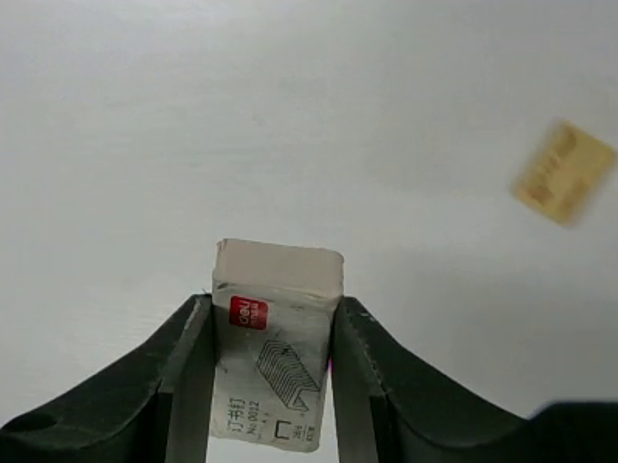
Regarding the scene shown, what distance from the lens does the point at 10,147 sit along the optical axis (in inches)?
10.87

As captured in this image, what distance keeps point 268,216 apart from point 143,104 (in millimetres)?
73

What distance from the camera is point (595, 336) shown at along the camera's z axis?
24.5 centimetres

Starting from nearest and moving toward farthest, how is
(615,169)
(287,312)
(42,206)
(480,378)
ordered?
(287,312) < (615,169) < (480,378) < (42,206)

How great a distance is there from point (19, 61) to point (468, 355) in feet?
0.769

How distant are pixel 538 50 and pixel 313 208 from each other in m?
0.103

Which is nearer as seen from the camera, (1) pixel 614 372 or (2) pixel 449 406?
(2) pixel 449 406

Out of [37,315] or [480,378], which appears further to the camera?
[37,315]

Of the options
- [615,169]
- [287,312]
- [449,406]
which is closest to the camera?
[449,406]

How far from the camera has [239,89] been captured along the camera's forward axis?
249mm

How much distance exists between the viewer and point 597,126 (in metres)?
0.228

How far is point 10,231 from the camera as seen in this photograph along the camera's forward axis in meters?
0.286

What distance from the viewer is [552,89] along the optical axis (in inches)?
8.97

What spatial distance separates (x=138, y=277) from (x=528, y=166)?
174 mm

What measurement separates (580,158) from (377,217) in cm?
7.7

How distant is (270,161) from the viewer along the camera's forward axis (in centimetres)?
25.4

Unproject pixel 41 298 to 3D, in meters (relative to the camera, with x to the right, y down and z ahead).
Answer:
(-0.131, 0.033, 0.291)

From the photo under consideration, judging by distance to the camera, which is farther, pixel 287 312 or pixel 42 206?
pixel 42 206

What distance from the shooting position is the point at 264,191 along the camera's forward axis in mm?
258

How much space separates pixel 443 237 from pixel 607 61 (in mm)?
86

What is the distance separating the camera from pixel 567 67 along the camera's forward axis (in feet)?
0.739

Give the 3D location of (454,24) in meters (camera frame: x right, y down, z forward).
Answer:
(0.054, -0.077, 0.229)

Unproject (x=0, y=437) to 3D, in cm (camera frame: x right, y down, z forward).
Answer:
(-1.7, 1.1, 3.2)
